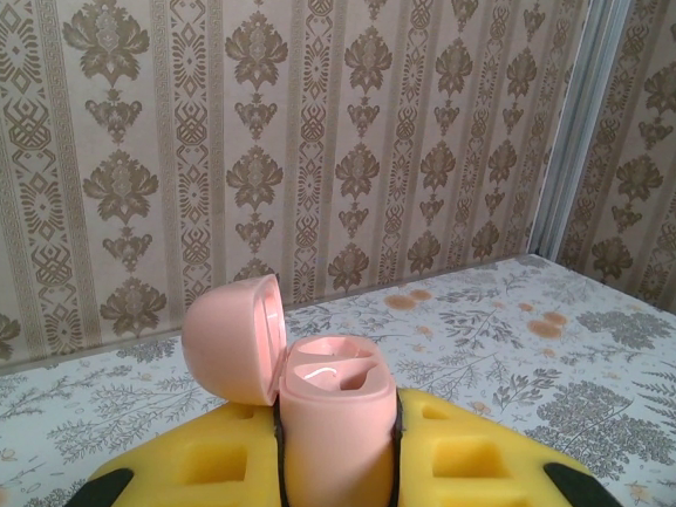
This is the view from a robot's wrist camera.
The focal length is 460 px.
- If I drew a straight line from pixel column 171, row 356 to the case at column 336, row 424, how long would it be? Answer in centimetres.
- Around 43.4 cm.
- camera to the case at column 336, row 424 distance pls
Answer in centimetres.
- It's 7.0 cm away.
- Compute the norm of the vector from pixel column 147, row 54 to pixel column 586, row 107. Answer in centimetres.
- The distance is about 67.8 cm.
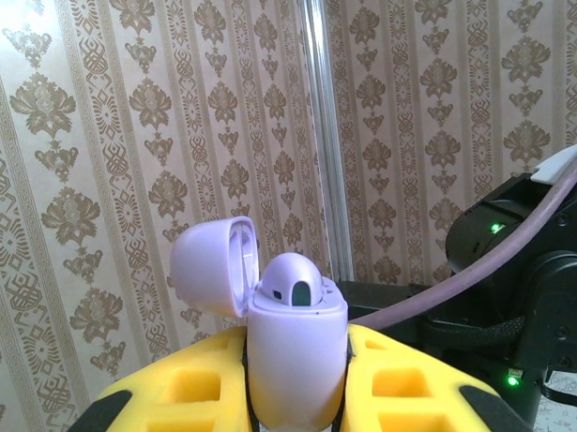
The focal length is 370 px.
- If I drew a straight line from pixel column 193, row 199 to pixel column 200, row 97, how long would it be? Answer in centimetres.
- Around 16.9 cm.
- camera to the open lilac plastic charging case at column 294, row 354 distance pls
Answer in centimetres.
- It's 6.6 cm away.
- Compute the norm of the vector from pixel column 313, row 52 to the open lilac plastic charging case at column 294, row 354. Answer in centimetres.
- The distance is about 85.0 cm.
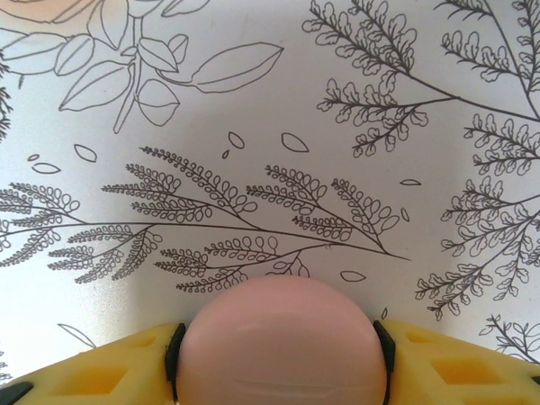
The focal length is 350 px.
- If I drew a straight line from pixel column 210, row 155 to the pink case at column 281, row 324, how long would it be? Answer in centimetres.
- Around 4.1 cm.
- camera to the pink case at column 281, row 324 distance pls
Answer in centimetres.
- It's 7.5 cm away.
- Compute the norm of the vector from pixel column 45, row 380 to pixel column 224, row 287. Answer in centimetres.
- The distance is about 4.1 cm.
